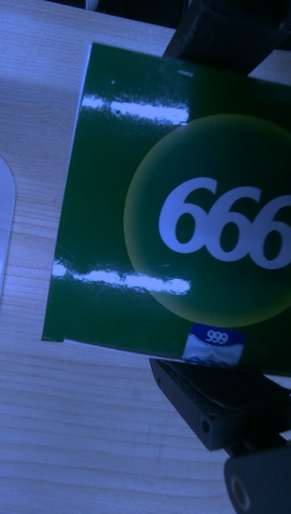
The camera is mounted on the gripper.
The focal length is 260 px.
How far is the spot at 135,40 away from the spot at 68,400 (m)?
0.202 m
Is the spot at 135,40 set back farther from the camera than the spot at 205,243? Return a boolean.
true
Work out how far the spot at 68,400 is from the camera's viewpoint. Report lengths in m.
0.152 m
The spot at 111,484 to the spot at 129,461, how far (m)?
0.018 m
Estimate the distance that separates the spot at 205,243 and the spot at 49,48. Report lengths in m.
0.145 m
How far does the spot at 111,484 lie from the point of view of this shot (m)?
0.157 m
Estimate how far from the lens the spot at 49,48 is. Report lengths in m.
0.137 m
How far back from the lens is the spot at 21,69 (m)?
0.137 m
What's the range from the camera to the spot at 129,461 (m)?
0.156 m
